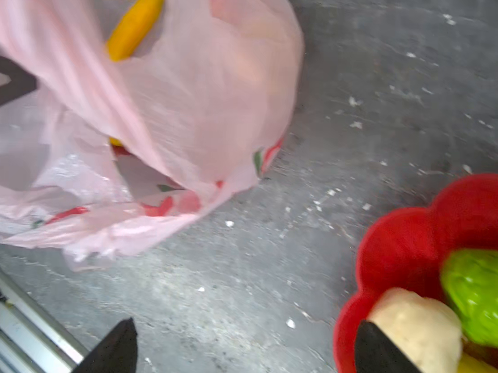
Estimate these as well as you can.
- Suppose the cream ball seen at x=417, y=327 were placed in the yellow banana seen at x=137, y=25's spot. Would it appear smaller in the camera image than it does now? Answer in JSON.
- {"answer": "yes"}
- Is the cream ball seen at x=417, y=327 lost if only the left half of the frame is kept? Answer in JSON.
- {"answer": "yes"}
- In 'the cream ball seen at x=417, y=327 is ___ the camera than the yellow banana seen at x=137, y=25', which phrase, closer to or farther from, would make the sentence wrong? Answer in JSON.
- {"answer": "farther from"}
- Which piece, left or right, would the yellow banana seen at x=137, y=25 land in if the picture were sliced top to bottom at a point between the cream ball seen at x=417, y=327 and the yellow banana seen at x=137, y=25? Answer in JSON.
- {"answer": "left"}
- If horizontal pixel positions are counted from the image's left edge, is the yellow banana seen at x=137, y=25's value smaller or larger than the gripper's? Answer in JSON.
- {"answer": "smaller"}
